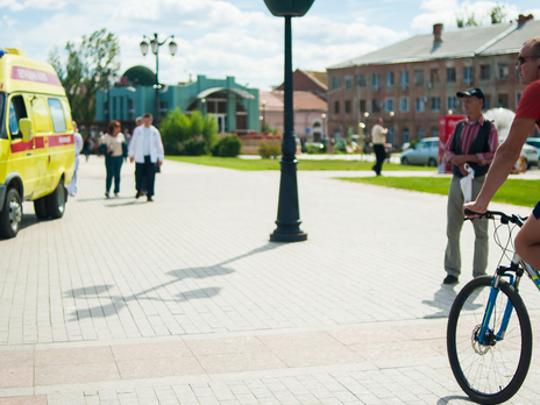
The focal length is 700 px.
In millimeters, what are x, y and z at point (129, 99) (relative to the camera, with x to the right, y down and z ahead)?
(-15720, -11562, 78302)

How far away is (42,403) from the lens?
4.12 metres

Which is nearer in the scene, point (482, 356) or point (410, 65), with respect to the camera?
point (482, 356)

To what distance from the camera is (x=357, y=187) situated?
19.5 metres

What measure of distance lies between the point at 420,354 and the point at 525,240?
5.14 feet

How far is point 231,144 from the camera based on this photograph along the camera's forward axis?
4530 centimetres

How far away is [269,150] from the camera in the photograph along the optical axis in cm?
4214

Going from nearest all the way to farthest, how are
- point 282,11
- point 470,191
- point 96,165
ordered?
point 470,191 < point 282,11 < point 96,165

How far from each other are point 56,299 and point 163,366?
229 cm

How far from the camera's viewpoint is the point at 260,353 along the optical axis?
5.10 m

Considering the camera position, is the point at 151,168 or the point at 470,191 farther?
the point at 151,168

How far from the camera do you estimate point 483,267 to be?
281 inches

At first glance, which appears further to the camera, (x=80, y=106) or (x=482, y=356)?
(x=80, y=106)

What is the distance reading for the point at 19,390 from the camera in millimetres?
4330

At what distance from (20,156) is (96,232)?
1666 millimetres

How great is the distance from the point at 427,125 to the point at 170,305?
243 ft

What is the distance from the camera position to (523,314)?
12.9 feet

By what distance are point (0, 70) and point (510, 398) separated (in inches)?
368

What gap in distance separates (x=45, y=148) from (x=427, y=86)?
6810 centimetres

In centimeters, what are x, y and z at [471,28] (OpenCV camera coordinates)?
(2212, -1906, 7608)

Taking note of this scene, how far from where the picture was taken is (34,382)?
4.49m

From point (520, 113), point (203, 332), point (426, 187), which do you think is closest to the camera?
point (520, 113)

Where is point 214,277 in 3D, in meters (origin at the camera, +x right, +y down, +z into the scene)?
(-0.60, 0.82, 7.74)
